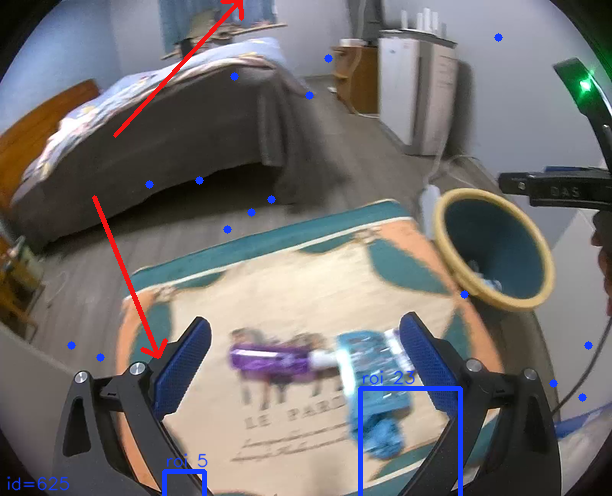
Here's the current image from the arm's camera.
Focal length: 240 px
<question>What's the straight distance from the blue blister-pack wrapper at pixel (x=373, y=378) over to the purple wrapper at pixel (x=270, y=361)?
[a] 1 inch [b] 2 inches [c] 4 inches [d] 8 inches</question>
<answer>[c] 4 inches</answer>
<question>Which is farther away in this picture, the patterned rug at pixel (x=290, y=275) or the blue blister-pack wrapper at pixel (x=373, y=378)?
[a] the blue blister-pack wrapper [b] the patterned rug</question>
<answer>[b] the patterned rug</answer>
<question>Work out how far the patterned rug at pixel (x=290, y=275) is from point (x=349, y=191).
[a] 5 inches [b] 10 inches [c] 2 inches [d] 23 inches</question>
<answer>[d] 23 inches</answer>
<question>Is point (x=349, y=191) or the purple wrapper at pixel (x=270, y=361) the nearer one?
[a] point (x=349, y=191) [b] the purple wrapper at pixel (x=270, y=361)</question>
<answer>[b] the purple wrapper at pixel (x=270, y=361)</answer>
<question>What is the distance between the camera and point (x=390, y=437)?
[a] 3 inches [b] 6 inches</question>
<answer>[b] 6 inches</answer>
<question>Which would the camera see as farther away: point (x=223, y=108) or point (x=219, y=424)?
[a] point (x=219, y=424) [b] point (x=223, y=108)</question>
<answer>[b] point (x=223, y=108)</answer>
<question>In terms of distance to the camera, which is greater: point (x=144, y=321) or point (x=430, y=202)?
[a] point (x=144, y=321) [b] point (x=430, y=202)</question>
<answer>[b] point (x=430, y=202)</answer>
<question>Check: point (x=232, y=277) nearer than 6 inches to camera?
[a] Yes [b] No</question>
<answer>[b] No</answer>
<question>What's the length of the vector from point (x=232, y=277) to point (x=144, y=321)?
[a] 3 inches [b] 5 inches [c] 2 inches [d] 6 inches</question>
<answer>[d] 6 inches</answer>
